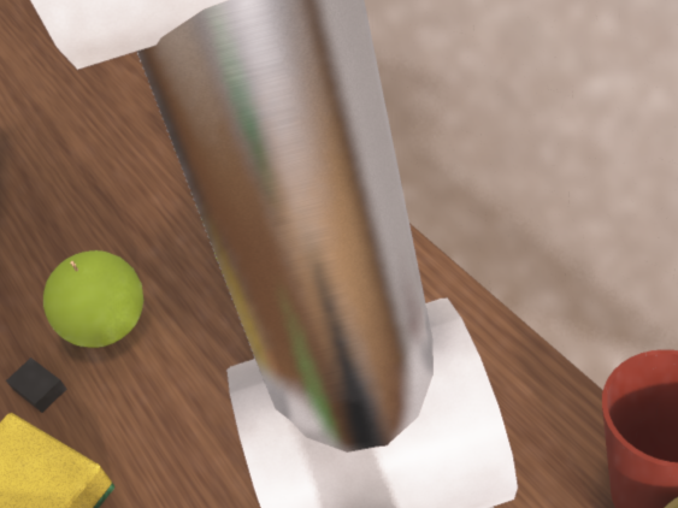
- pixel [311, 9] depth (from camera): 269 mm
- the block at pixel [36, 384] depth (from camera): 725 mm
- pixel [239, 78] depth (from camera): 273 mm
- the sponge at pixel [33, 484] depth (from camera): 641 mm
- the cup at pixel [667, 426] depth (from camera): 582 mm
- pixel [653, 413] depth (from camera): 576 mm
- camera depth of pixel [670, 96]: 854 mm
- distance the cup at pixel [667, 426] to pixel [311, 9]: 426 mm
